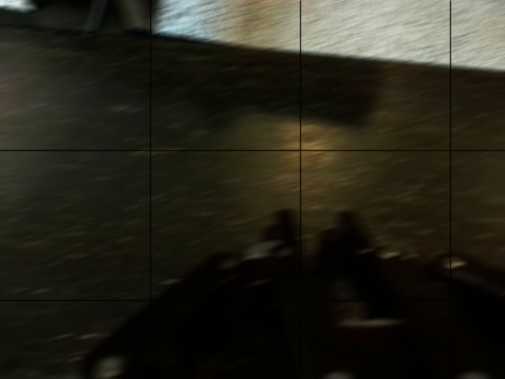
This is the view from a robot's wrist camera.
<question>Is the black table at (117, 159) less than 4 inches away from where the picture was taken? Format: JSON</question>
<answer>{"answer": false}</answer>
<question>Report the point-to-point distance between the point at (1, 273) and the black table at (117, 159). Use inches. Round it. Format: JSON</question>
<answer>{"answer_in": 3}</answer>
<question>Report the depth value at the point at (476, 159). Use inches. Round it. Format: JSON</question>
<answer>{"answer_in": 8}</answer>
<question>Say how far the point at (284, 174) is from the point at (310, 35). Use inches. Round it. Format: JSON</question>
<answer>{"answer_in": 24}</answer>
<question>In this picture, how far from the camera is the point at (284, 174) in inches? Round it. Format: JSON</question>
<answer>{"answer_in": 7}</answer>
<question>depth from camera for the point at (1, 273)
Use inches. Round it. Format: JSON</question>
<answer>{"answer_in": 6}</answer>
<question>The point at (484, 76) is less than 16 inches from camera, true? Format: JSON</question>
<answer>{"answer": true}</answer>
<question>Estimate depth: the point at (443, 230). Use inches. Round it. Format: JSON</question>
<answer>{"answer_in": 7}</answer>
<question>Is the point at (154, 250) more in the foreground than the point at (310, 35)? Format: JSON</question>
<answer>{"answer": true}</answer>
